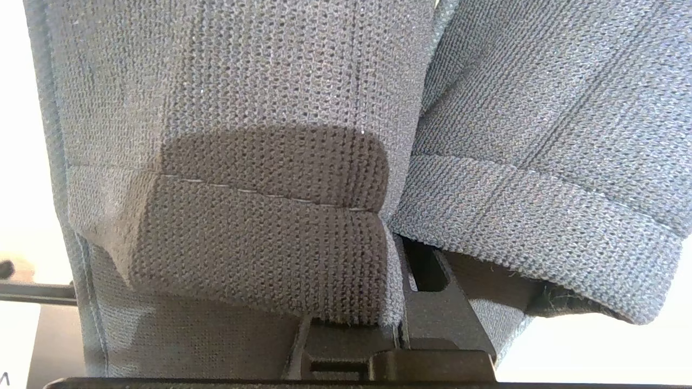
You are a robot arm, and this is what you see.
> i need the depth for the spot at (53,315)
0.33 metres
